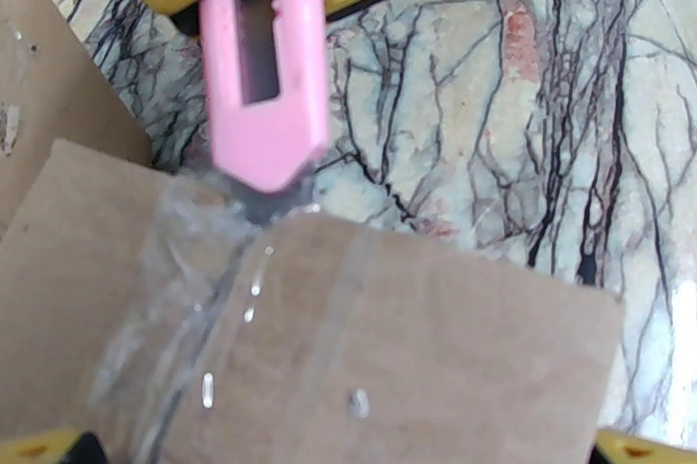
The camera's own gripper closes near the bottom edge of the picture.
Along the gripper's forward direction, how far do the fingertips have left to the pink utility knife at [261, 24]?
6 centimeters
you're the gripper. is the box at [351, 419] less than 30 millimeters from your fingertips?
Yep
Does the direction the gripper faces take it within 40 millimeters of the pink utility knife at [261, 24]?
Nope
